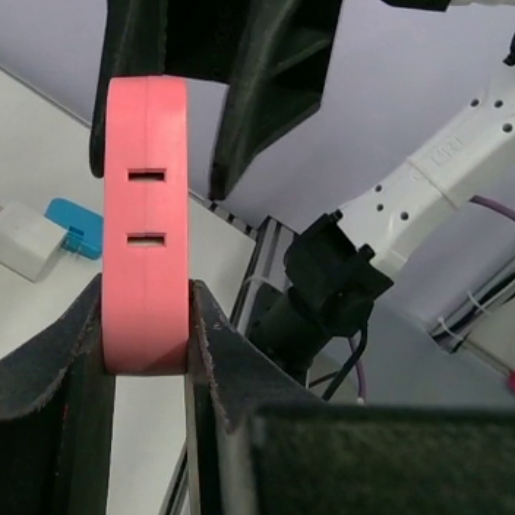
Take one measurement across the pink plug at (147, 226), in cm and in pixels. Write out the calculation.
Physical size ~ 1.6 cm
Opposite edges: (104, 226), (188, 226)
Size in the image = 188 - 104 = 84 px
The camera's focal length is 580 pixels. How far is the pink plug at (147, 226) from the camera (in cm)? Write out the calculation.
Distance = focal length * physical size / size in the image = 580 * 1.6 / 84 = 11.0 cm
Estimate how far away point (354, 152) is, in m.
0.764
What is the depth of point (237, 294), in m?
0.639
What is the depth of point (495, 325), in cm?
85.8
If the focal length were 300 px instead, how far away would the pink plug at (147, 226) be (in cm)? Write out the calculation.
Distance = focal length * physical size / size in the image = 300 * 1.6 / 84 = 5.7 cm
